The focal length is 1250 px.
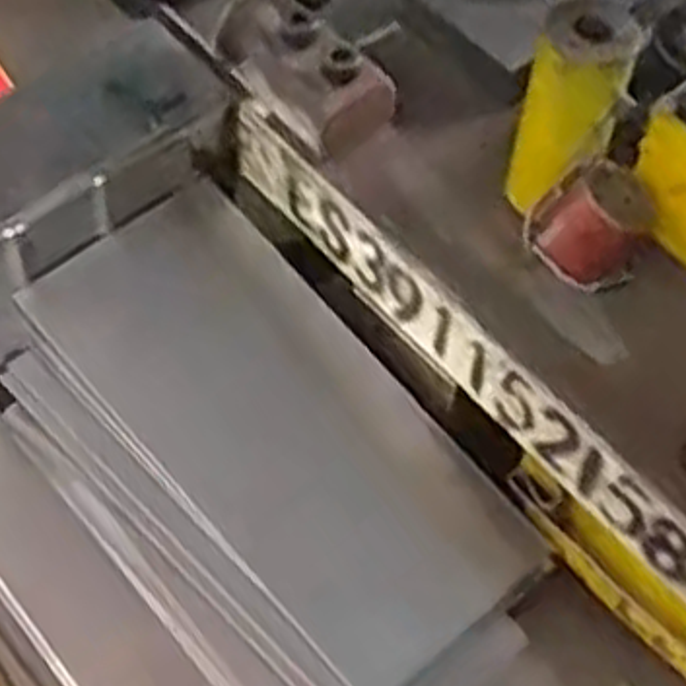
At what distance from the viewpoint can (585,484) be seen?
0.538m

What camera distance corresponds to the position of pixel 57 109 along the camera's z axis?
60.5cm

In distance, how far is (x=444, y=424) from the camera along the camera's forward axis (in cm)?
62.6

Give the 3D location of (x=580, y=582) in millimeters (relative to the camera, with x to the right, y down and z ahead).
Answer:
(115, 116, 597)

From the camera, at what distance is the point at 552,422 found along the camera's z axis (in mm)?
543

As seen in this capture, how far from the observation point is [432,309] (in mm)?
579

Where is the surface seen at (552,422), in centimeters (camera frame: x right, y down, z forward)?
(9.2, 3.5, 54.3)

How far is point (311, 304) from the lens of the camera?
62.6 cm

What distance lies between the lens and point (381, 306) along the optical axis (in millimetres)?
607

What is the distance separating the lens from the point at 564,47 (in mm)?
519

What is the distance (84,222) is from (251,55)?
11.6 centimetres

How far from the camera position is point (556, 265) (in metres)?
0.562

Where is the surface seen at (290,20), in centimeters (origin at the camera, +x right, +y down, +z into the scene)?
(-2.5, -15.0, 59.6)

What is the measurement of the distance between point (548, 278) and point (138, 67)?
0.715ft
